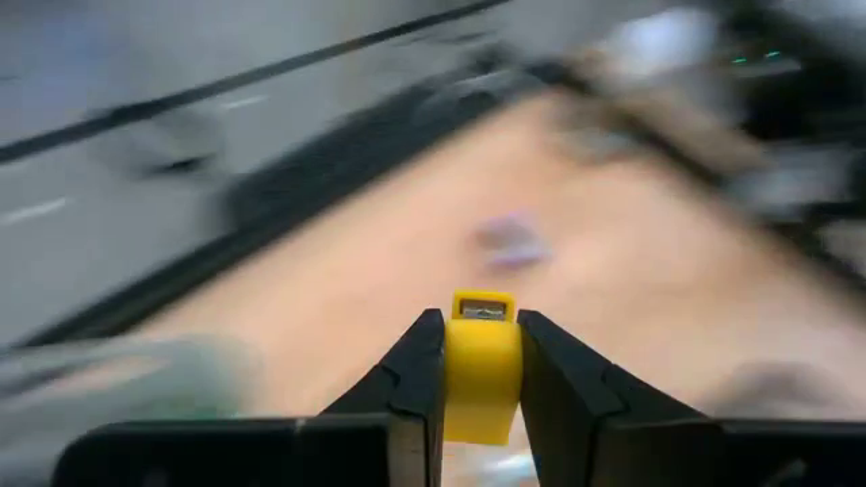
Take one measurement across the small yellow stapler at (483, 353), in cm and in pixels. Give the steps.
Actual span ≈ 3.7 cm
Edges: (481, 444), (485, 291)
Apparent span = sqrt((485 - 481)^2 + (444 - 291)^2) = 153 px
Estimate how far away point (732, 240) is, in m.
0.519
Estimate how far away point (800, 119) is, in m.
0.662
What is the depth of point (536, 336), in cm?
8.9
